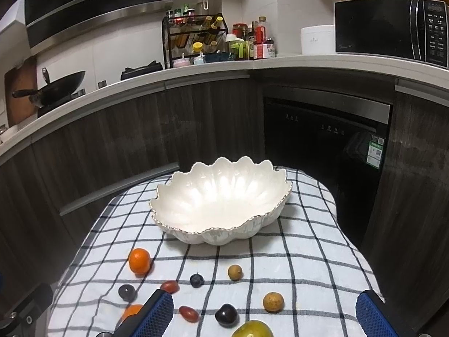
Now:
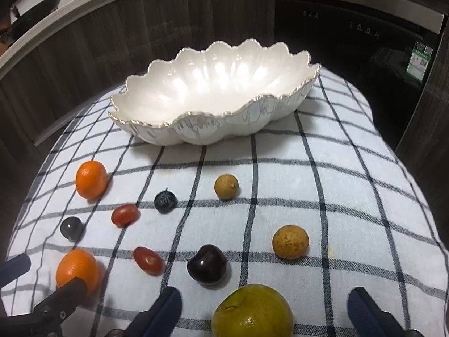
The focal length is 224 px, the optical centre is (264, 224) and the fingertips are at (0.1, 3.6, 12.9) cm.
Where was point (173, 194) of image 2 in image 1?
[202, 276]
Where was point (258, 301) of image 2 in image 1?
[255, 326]
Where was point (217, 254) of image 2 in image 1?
[231, 309]
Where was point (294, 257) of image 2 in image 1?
[275, 309]
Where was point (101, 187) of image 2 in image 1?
[148, 267]
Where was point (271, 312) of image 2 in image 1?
[262, 331]
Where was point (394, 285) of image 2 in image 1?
[337, 321]
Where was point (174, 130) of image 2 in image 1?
[202, 237]
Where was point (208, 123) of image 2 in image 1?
[223, 233]
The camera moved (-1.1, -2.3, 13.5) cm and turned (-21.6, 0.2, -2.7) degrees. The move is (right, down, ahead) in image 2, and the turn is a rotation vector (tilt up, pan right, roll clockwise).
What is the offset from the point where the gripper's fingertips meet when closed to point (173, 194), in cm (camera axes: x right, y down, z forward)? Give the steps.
Match in image 1: (202, 276)
Lens distortion: small
With the camera's turn undone = (202, 276) rotated by (21.6, -0.2, 2.7) degrees = (202, 187)
Shift in x = 202 - 173 = 29 px
Pixels from centre = 202 - 264 = -62 px
Depth = (focal length * move right - pixels from centre * move ahead) / shift = (224 * (-1.1) - (-62) * 13.5) / 29 = (-246.4 - (-837)) / 29 = 590.6 / 29 = 20.4 cm
Right of the camera ≈ -8.9 cm
Down from the camera ≈ -3.0 cm
From the fingertips = (right, down, depth) - fingertips = (-8.9, -3.0, 20.4) - (0.1, 3.6, 12.9) = (-9.0, -6.6, 7.5) cm
Between the fingers? no
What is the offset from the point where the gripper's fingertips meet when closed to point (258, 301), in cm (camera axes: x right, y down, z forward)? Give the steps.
Match in image 1: (255, 326)
Lens distortion: too large to triangulate
Depth by eye ≈ 11.5 cm
Right of the camera ≈ -0.4 cm
Down from the camera ≈ 4.1 cm
From the fingertips = (right, down, depth) - fingertips = (-0.4, 4.1, 11.5) - (0.1, 3.6, 12.9) = (-0.5, 0.5, -1.4) cm
Between the fingers? yes
